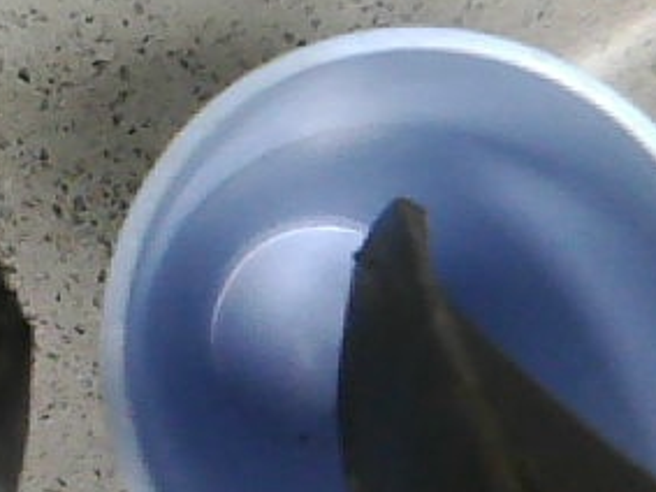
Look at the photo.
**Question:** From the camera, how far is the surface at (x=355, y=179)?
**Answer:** 0.207 m

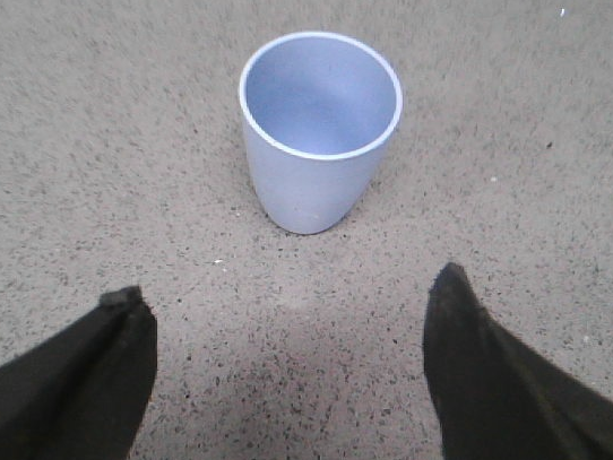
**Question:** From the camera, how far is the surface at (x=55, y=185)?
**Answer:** 0.348 m

